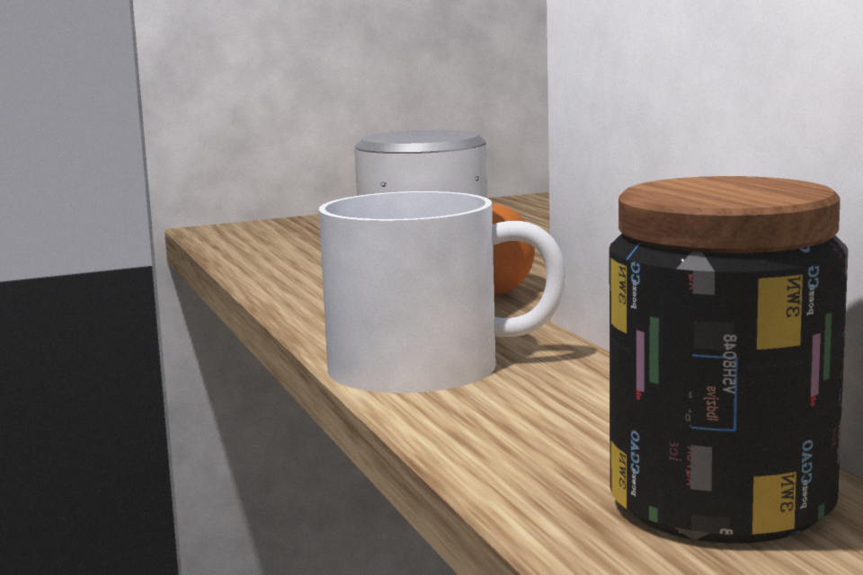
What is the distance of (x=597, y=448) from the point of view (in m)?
0.538

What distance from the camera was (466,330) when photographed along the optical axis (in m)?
0.625

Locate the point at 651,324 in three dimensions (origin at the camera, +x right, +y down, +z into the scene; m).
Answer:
(0.075, 0.013, 0.434)

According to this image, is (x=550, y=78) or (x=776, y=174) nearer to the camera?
(x=776, y=174)

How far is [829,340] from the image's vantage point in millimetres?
432

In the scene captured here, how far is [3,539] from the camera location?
2491mm

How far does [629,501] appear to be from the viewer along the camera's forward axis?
0.458m

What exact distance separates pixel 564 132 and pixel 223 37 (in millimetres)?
464

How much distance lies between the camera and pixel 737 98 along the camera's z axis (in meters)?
0.546

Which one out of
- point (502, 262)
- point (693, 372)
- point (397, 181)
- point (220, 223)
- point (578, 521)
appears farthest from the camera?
point (220, 223)

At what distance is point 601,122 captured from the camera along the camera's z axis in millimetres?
659

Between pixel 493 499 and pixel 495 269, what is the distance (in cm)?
30.6

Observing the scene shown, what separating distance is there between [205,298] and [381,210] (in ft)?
0.964

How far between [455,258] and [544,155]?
23.76 inches

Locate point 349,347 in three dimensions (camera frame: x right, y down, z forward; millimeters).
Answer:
(-40, 29, 628)

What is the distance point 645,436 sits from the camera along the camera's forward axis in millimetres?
445

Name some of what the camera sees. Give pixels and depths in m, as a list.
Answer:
- mug (421,288): 0.611 m

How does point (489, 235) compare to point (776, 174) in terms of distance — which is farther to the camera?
point (489, 235)
